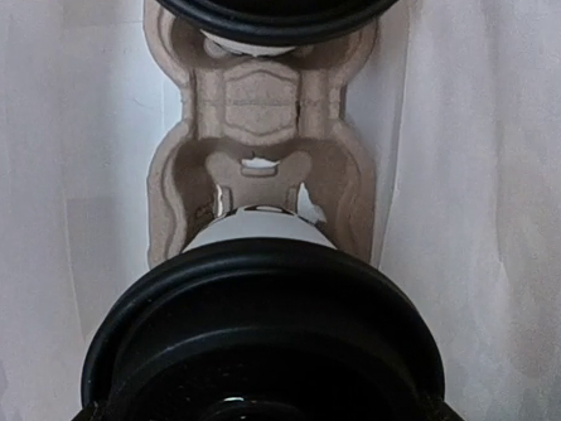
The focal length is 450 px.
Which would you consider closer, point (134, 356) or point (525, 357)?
point (134, 356)

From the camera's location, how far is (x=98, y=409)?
0.08 m

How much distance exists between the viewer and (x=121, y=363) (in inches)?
3.30

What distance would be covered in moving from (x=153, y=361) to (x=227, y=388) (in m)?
0.01

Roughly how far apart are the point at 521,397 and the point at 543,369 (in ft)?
0.07

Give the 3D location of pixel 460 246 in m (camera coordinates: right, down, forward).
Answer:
(0.089, 0.018, 0.208)

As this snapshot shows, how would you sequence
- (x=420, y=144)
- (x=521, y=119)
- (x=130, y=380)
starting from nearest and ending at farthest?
1. (x=130, y=380)
2. (x=521, y=119)
3. (x=420, y=144)

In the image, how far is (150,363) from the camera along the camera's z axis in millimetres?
75

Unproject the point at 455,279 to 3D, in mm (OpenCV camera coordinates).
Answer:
(88, 35, 212)

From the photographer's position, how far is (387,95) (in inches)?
8.48

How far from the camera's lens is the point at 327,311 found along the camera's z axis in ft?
0.27

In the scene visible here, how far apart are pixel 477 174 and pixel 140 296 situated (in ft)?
0.54

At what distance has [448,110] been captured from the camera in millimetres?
199

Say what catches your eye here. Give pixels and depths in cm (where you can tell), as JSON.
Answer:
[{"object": "brown cardboard carrier", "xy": [261, 141]}, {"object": "black lid", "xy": [261, 381], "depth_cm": 7.8}]

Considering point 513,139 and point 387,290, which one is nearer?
point 387,290

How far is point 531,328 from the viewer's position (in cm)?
18.9

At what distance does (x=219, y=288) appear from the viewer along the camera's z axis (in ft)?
0.29
